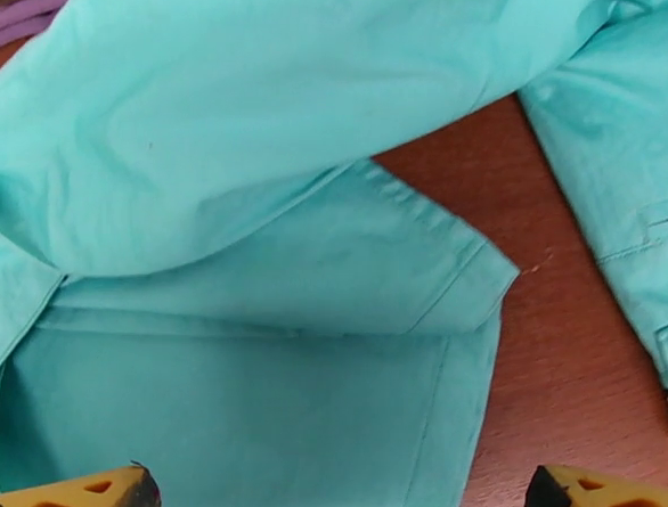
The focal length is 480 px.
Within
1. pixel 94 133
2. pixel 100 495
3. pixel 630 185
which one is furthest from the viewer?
pixel 630 185

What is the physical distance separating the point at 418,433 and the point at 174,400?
0.095 meters

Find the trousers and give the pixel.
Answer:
(292,103)

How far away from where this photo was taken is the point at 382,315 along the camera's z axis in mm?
179

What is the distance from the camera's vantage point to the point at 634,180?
0.566ft

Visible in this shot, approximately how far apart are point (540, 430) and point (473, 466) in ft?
0.099

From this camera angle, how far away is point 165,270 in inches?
7.40

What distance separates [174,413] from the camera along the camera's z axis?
175 mm

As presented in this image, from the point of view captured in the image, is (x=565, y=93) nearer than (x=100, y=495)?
No

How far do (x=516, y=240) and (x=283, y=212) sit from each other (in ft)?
0.310

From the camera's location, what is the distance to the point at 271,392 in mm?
175

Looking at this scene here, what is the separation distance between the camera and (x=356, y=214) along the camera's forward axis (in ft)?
0.618

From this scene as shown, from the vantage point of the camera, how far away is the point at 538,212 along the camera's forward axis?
0.187 m

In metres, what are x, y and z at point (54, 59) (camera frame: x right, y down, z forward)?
(-0.094, -0.064, 0.129)

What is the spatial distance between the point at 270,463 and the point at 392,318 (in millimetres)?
72

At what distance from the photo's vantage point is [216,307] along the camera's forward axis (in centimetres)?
18.5

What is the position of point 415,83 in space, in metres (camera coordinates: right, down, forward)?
(0.028, -0.060, 0.161)
